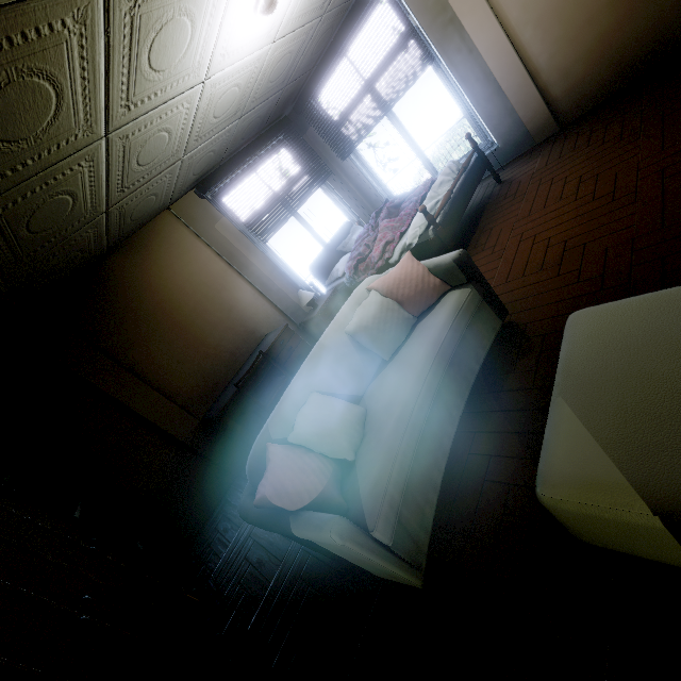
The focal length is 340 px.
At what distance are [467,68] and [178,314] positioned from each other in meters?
4.73

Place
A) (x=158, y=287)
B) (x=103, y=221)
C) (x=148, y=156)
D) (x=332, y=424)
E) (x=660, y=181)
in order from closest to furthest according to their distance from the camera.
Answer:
(x=332, y=424) → (x=660, y=181) → (x=148, y=156) → (x=103, y=221) → (x=158, y=287)

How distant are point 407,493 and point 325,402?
0.67 meters

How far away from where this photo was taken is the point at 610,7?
11.1ft

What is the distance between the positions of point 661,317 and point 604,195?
1971 mm

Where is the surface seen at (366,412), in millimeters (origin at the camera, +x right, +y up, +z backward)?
(160, -442, -2096)

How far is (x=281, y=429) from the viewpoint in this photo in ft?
6.53

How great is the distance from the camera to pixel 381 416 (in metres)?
1.97

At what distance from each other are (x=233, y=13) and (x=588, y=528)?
140 inches

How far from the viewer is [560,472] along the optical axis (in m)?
1.16

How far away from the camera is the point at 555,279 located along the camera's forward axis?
243cm

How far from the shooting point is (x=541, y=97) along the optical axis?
4105 mm

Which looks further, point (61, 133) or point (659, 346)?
point (61, 133)

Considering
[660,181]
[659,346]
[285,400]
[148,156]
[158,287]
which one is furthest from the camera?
[158,287]

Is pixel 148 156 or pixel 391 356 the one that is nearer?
pixel 391 356

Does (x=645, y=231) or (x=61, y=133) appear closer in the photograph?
(x=61, y=133)

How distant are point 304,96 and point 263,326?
11.8 feet

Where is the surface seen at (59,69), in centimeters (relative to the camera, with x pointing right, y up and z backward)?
(-134, 129, -162)

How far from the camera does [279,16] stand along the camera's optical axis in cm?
296

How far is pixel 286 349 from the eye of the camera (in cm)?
422

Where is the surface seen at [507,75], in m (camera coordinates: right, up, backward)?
(2.00, 3.19, -4.10)

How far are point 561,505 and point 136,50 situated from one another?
2.99 meters

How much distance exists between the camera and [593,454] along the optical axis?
1.12m
